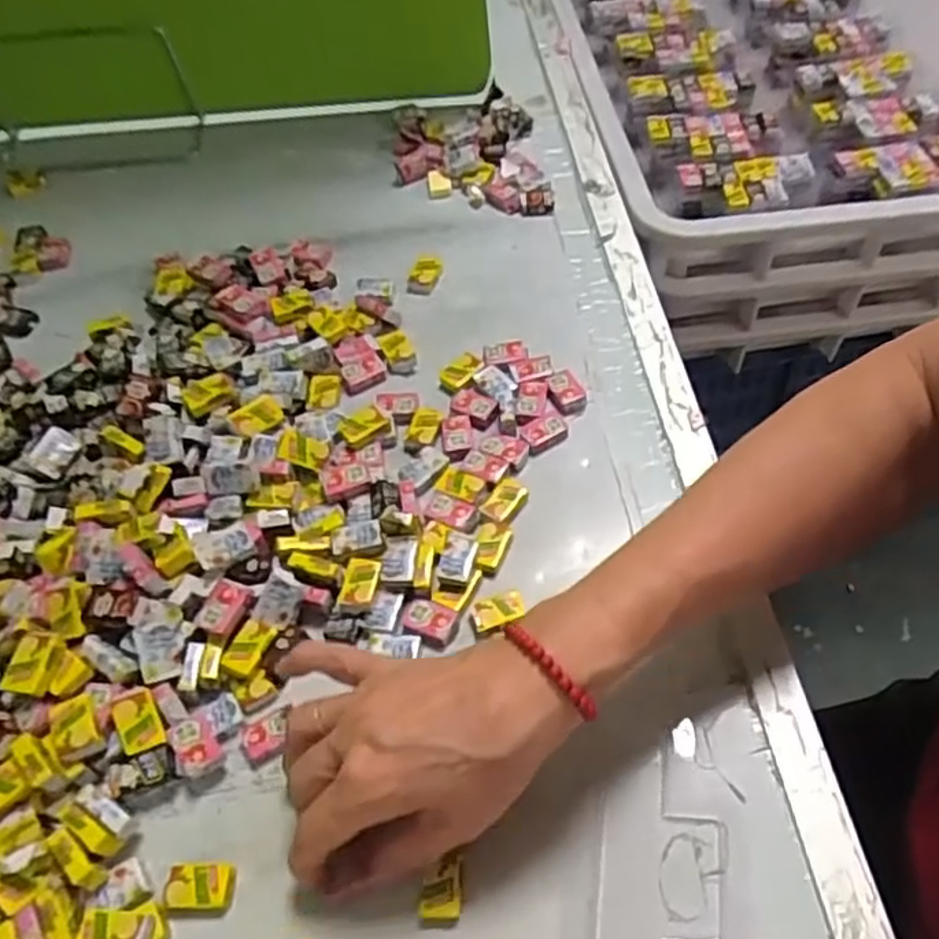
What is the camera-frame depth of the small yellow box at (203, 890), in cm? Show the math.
Opposite edges: (162, 890), (234, 889)
True span across the line of sight ≈ 3.0 cm
Span in the image = √((234 − 162)² + (890 − 889)²) = 72 px
Focal length ≈ 810 px
Depth = focal length × true span ÷ span in the image = 810 × 3.0 ÷ 72 = 33.8 cm
